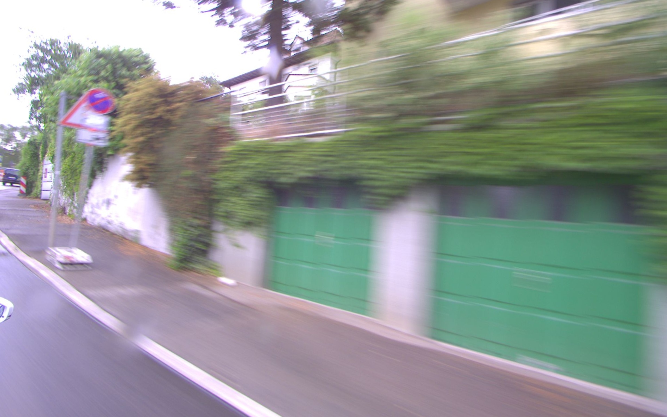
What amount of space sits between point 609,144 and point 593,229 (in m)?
0.88

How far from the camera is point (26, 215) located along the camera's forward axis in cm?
1253

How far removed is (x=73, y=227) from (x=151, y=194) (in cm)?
443

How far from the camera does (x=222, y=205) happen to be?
690 centimetres

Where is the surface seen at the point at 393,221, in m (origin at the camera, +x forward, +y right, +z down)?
(4.80, 0.82, 0.05)

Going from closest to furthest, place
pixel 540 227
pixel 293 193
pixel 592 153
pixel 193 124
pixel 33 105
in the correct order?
1. pixel 592 153
2. pixel 540 227
3. pixel 293 193
4. pixel 193 124
5. pixel 33 105

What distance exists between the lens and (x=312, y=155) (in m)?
5.47

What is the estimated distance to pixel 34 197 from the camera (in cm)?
1977

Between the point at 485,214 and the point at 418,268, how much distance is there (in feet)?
3.51

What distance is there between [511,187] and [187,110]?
6.45 metres

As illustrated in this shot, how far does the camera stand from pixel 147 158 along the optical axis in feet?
25.4

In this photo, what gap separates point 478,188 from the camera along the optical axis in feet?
14.4

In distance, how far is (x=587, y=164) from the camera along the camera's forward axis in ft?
11.7

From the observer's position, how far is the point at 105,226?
10.4 metres

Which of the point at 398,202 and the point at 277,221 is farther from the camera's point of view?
the point at 277,221

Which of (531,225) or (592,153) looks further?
(531,225)

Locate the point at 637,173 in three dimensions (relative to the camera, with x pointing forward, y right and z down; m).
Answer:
(3.30, 2.91, -0.41)

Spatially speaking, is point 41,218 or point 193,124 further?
point 41,218

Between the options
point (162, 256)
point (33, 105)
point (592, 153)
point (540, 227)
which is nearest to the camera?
point (592, 153)

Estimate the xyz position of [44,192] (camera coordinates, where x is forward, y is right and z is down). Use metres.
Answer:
(18.54, -15.69, -1.33)

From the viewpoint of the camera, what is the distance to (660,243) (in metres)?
3.28

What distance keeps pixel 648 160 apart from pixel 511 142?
3.95 feet

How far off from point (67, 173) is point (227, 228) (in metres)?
10.7
